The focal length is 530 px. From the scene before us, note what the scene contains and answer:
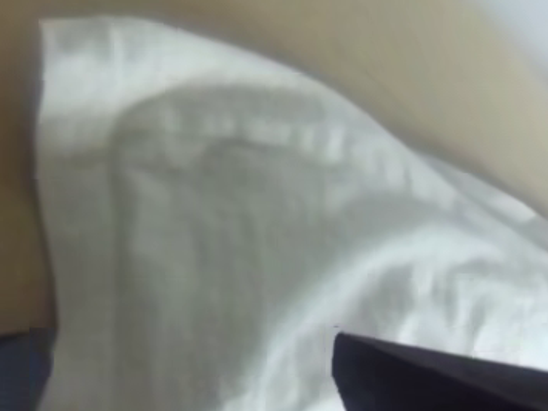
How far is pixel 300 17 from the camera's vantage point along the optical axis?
0.233 metres

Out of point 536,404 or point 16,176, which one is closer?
point 536,404

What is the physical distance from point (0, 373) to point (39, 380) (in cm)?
2.1

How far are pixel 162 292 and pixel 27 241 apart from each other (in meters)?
0.044

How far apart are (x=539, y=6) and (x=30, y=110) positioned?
0.527 metres

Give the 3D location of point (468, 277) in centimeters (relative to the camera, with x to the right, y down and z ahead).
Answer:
(8.3, 3.0, 21.5)

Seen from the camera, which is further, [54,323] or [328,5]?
[328,5]

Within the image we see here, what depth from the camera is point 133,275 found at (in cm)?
13.5

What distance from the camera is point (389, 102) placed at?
10.27 inches

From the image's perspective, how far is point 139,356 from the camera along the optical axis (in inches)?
5.16

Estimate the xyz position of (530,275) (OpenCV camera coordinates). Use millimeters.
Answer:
(134, 35, 252)

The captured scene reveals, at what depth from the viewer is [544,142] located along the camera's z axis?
0.392 m

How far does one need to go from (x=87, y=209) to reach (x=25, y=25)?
6.6cm

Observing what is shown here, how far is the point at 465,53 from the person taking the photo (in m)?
0.331

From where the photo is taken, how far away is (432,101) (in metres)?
0.289

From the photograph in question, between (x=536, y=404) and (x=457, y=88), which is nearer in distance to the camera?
(x=536, y=404)

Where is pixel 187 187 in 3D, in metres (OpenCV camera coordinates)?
(-0.024, -0.005, 0.148)

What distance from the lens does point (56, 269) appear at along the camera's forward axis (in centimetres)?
14.2

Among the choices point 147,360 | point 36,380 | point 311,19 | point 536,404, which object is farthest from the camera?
point 311,19

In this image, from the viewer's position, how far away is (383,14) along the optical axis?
0.278 metres

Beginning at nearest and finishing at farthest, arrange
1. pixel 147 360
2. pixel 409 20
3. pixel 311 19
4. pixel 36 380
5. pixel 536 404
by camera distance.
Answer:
pixel 536 404 < pixel 36 380 < pixel 147 360 < pixel 311 19 < pixel 409 20

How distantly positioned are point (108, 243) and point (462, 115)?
0.793ft

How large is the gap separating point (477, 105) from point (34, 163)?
0.276 meters
